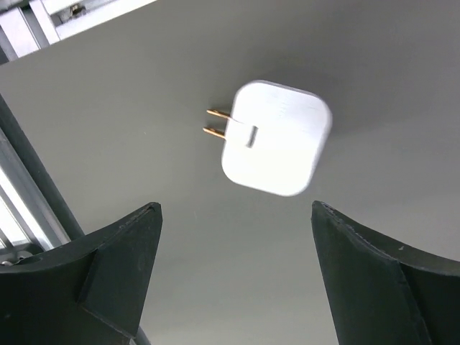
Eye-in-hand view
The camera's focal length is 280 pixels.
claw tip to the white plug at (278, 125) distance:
2.2 in
